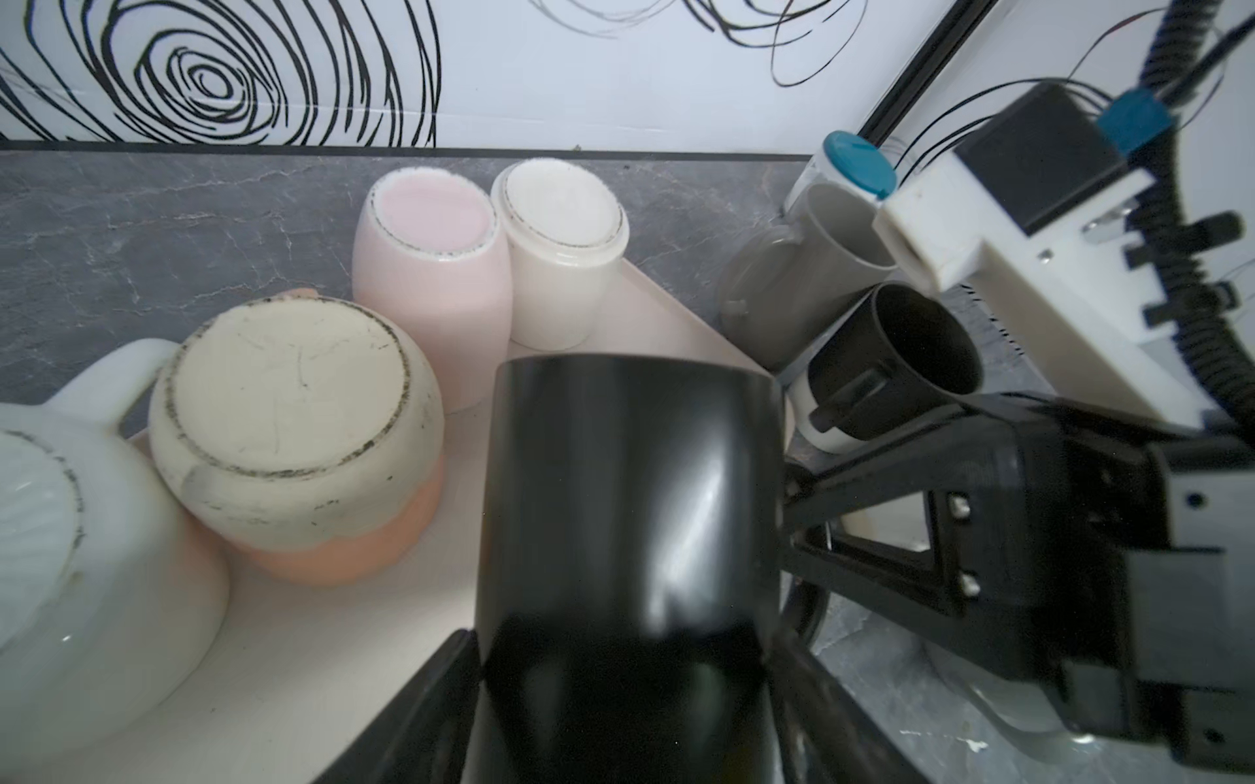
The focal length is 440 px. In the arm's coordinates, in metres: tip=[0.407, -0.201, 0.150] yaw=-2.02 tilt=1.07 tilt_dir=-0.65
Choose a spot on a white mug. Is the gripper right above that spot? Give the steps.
White mug: at (564, 219)
Spot straight below the gripper: (619, 653)
Gap right in the image: about -0.011 m
Gap up in the image: about 0.207 m
Image right, in the arm's axes = (cos(yaw), sin(yaw)) = (cos(-2.02), sin(-2.02)) = (-0.434, -0.901)
Image up, in the arm's axes = (-sin(yaw), cos(yaw)) = (0.901, -0.434)
Move = gap right * image right + gap up * image up = -0.011 * (-0.434, -0.901) + 0.207 * (0.901, -0.434) = (0.191, -0.080) m
New position = tip + move = (0.407, -0.201) + (0.191, -0.080) = (0.598, -0.281) m
Length of the move = sqrt(0.191^2 + (-0.080)^2) = 0.207 m
Lined up (within 0.02 m)? 0.207 >= 0.02, so no
